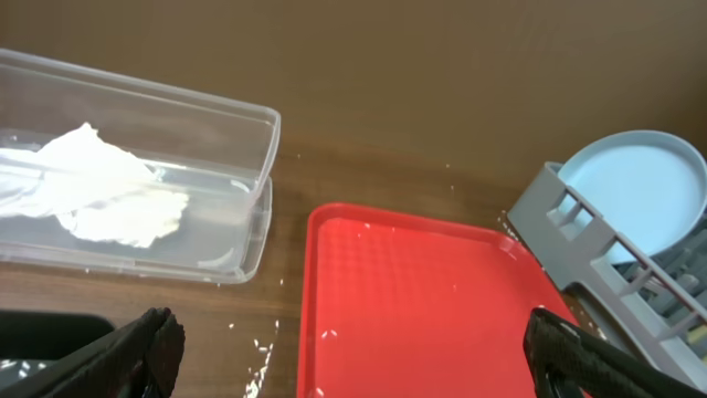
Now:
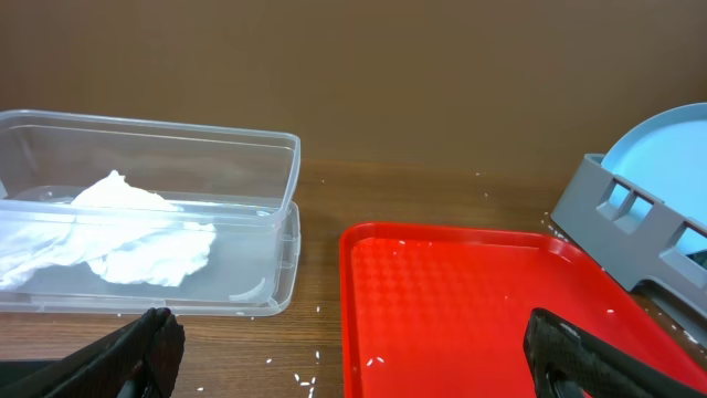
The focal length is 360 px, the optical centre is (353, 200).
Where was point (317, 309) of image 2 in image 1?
[281, 281]
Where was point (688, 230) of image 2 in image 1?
[617, 243]
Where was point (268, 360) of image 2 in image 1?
[231, 325]
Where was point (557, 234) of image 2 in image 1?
[509, 233]
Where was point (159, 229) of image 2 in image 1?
[132, 190]
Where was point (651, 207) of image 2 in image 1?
[591, 219]
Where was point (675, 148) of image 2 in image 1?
[622, 168]
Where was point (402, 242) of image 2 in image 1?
[368, 226]
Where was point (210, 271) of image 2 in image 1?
[180, 236]
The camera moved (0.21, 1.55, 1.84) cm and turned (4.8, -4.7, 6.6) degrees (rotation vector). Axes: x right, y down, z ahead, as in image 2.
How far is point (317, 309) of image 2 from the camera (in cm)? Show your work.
In image 1: (281, 281)
Lens distortion: small
Corrected for the turn = (281, 281) rotated by (-4.8, 4.7, -6.6) degrees = (322, 318)
Parallax in y = 318 - 309 = 9 px, too small to triangulate
Depth by eye ~ 32.8 cm
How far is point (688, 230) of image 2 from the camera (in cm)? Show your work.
In image 1: (617, 243)
Lens distortion: small
Corrected for the turn = (617, 243) rotated by (-4.8, 4.7, -6.6) degrees = (674, 243)
Parallax in x = 674 - 688 = -14 px
Pixels from centre = 674 - 353 = 321 px
Depth = (focal length * move right - pixels from centre * move ahead) / parallax = (360 * 0.21 - 321 * 1.84) / (-14) = (75.6 - 590.64) / (-14) = -515.04 / (-14) = 36.8 cm
